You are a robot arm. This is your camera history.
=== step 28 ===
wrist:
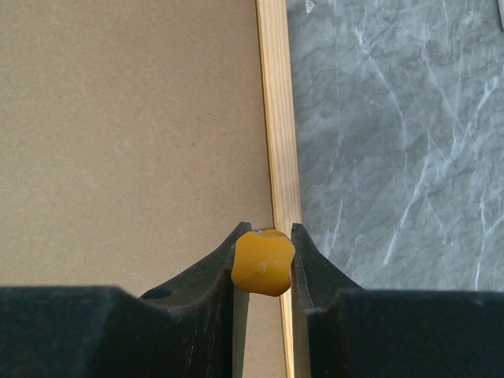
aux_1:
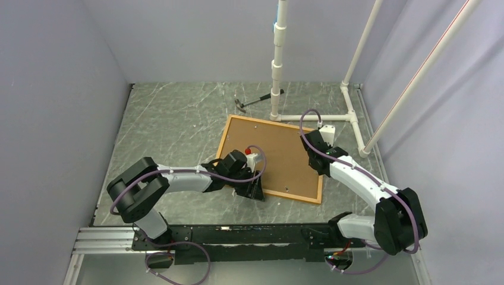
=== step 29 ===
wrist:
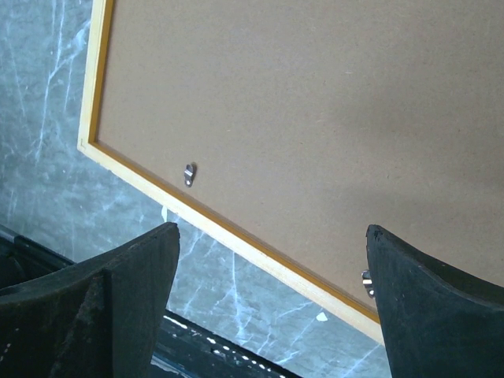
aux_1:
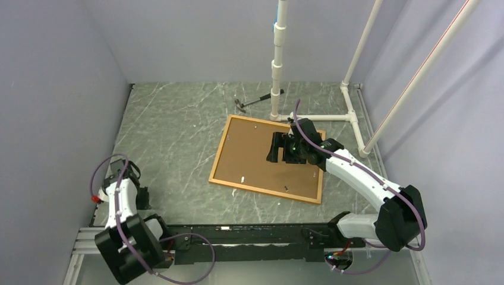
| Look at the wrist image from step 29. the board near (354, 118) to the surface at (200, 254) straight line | 19.6 centimeters |
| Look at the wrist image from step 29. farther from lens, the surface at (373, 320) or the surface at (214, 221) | The surface at (214, 221) |
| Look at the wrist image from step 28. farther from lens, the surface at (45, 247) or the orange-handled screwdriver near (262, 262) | The surface at (45, 247) |
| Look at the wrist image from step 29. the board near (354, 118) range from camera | 22.8 centimeters |
